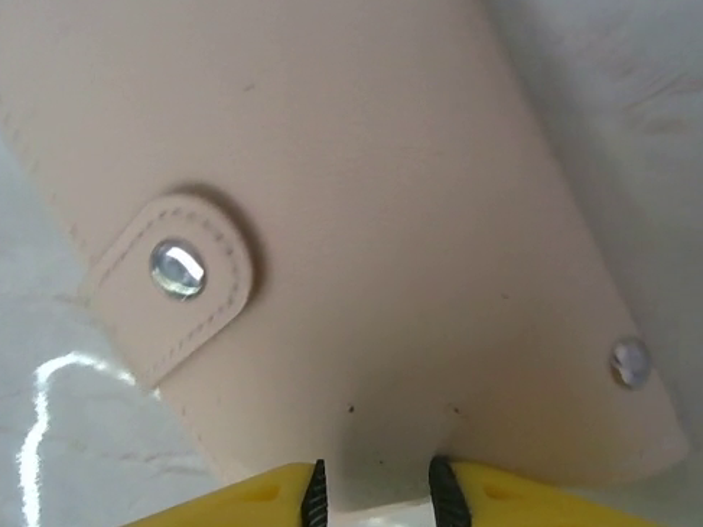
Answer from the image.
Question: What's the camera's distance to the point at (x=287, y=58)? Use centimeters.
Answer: 8.1 centimeters

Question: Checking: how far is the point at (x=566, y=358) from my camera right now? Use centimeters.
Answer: 8.1 centimeters

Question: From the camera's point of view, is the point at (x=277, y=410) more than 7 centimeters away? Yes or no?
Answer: yes

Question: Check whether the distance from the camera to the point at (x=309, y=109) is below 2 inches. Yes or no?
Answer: no

